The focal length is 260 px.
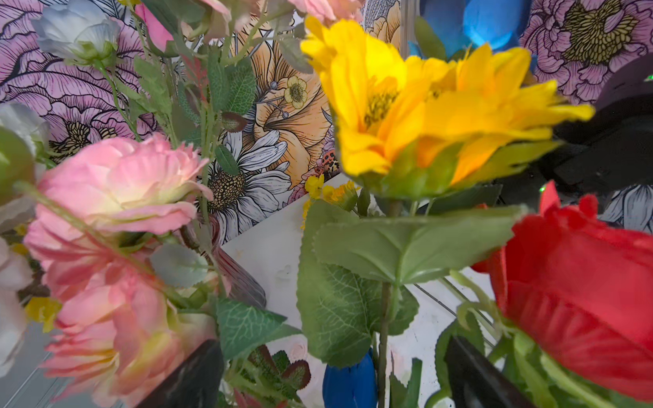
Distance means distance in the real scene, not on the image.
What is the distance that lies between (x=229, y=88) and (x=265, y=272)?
424mm

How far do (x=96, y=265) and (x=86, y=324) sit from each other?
2.2 cm

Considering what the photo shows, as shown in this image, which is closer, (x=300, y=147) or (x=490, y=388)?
(x=490, y=388)

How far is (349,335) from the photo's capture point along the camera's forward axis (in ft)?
0.39

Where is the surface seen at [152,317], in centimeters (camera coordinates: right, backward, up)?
(-7.1, -11.1, -4.4)

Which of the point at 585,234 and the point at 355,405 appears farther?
the point at 355,405

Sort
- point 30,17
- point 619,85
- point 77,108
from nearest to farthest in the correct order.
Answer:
1. point 619,85
2. point 30,17
3. point 77,108

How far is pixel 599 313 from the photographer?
3.09 inches

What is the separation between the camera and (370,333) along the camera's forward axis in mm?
121

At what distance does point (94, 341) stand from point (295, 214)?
0.58 m

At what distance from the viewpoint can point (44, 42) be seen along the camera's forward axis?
0.31m

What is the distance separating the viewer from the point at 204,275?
135mm

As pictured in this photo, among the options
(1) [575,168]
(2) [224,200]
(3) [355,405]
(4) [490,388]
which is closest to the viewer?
(4) [490,388]

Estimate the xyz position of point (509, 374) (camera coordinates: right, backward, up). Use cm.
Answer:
(7.7, -10.8, -6.7)

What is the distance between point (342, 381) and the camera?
0.462 feet

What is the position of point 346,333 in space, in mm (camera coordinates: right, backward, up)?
(9, -119, -55)

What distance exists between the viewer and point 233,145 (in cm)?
56.2

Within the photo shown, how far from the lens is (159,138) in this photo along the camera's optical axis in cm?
11.9

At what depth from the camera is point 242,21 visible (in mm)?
180

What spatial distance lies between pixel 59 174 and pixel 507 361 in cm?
19.1

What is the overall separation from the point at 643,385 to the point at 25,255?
221mm

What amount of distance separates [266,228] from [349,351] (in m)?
0.57

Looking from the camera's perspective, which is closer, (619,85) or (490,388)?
(490,388)
